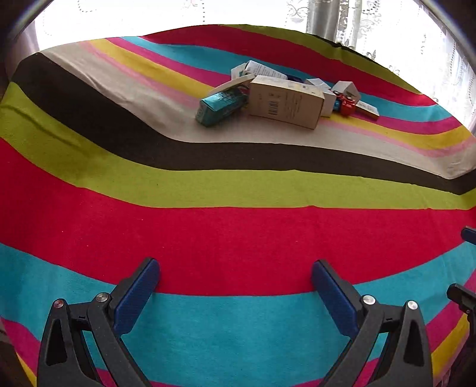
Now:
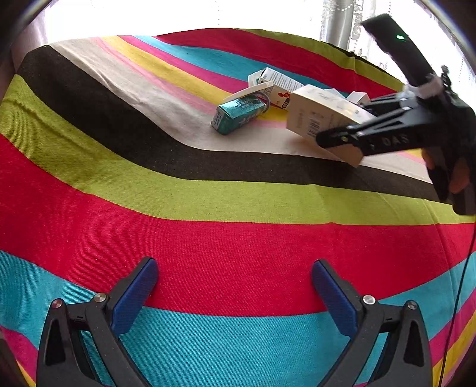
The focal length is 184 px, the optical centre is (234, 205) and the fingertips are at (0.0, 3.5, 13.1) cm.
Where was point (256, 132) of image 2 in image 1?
[238, 123]
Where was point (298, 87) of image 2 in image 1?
[281, 78]
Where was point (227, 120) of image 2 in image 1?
[210, 113]
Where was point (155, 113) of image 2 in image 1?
[141, 110]
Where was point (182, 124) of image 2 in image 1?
[167, 119]
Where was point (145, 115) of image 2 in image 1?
[131, 112]
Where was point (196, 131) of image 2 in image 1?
[181, 125]
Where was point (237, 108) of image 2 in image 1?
[219, 101]
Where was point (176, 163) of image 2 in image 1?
[162, 156]
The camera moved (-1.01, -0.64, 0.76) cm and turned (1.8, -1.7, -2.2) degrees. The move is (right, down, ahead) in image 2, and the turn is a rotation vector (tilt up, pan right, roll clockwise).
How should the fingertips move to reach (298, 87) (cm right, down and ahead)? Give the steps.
Match in image 1: (281, 78)
Lens distortion: too large to triangulate
Estimated depth ≈ 22.3 cm
Right of the camera ≈ 9.5 cm
Down from the camera ≈ -17.7 cm
From the fingertips = (right, down, depth) - fingertips = (9.5, -17.7, 22.3) - (0.0, 3.5, 13.1) = (9.5, -21.2, 9.2) cm
Would the fingertips close on that exact spot? no
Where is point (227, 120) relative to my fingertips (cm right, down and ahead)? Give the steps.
Match in image 1: (210, 113)
Lens distortion: small
With the camera's turn undone = (210, 113) rotated by (-1.8, 1.7, 2.2) degrees = (219, 120)
Shift in x = 219 - 227 = -8 px, too small to triangulate
Estimated depth ≈ 18.4 cm
Right of the camera ≈ -0.8 cm
Down from the camera ≈ -9.2 cm
From the fingertips = (right, down, depth) - fingertips = (-0.8, -9.2, 18.4) - (0.0, 3.5, 13.1) = (-0.8, -12.7, 5.3) cm
Would the fingertips close on that exact spot? no
